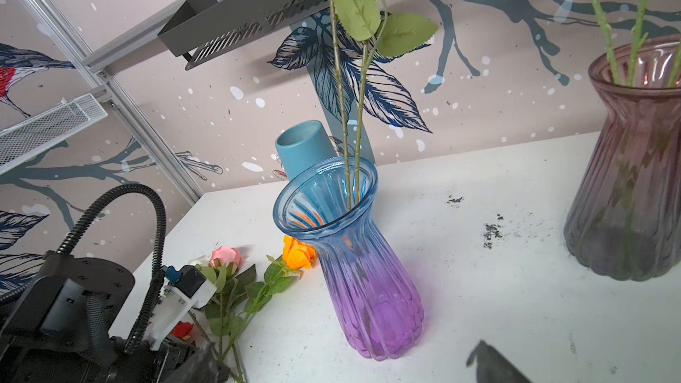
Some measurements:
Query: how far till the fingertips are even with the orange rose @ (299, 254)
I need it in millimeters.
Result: About 326 mm, forward only.
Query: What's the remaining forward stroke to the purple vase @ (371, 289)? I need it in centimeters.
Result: Approx. 14.8 cm.
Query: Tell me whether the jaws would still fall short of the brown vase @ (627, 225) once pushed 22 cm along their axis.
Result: Nope.
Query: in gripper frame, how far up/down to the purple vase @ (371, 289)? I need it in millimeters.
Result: For the arm to point straight at the purple vase @ (371, 289), its up/down shift in the gripper frame is 112 mm down.
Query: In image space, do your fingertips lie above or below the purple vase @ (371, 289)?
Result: In the photo, the fingertips are below the purple vase @ (371, 289).
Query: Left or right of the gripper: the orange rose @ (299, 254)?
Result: Pretty sure it's left.
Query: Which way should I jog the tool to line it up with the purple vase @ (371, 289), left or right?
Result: Right, as far as I can tell.
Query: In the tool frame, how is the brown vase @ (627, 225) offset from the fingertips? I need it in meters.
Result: In the end effector's own frame, reaching the brown vase @ (627, 225) takes a move of 0.287 m to the right, 0.063 m down and 0.178 m forward.
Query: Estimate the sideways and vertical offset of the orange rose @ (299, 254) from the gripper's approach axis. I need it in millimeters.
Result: The alignment correction needed for the orange rose @ (299, 254) in the gripper's own frame is 76 mm to the left and 206 mm down.
